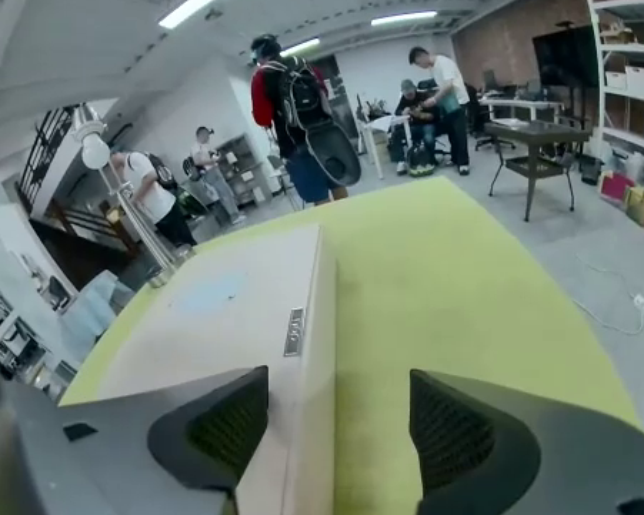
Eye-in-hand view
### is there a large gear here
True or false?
false

